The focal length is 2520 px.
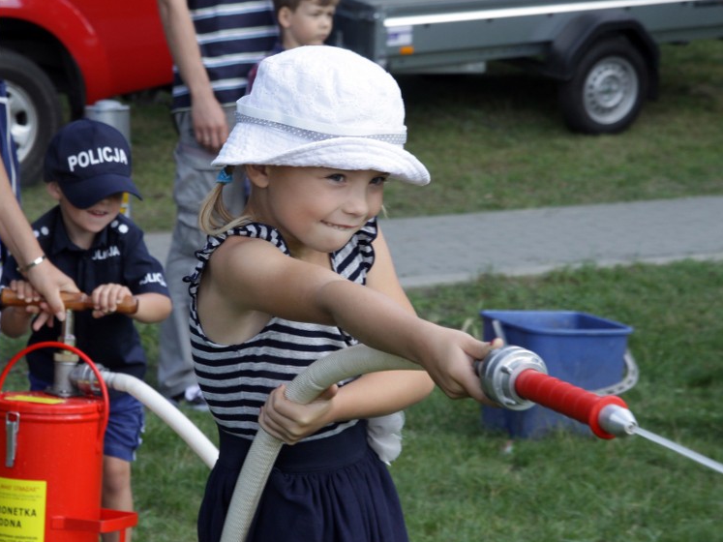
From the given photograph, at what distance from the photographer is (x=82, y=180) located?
672 centimetres

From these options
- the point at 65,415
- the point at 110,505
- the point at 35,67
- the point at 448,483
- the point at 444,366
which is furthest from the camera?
the point at 35,67

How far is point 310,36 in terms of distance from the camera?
383 inches

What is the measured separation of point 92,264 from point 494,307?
17.4ft

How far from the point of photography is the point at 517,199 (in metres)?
17.0

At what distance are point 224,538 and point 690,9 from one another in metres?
16.9

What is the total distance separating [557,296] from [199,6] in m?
3.19

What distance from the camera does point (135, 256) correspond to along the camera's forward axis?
6.89 meters

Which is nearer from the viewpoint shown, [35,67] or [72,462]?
[72,462]

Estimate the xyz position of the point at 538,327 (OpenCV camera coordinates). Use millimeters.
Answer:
(673, 215, 9566)

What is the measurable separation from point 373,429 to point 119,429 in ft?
6.66

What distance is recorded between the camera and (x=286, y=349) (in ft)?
14.7

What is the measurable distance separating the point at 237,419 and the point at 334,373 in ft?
2.89

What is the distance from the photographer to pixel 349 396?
444 centimetres

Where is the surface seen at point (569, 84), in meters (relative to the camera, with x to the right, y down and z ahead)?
(1.66, -1.48, 20.07)

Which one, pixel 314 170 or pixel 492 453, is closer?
pixel 314 170

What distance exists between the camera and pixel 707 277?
42.7 feet

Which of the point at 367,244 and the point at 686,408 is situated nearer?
the point at 367,244

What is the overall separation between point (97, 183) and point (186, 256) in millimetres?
3329

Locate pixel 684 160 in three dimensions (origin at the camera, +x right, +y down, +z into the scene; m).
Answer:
(2.49, -0.85, 19.38)

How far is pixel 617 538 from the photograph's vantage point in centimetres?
748

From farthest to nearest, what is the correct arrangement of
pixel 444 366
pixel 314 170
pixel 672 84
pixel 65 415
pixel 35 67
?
pixel 672 84
pixel 35 67
pixel 65 415
pixel 314 170
pixel 444 366

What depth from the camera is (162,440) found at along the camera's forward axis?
9058 millimetres
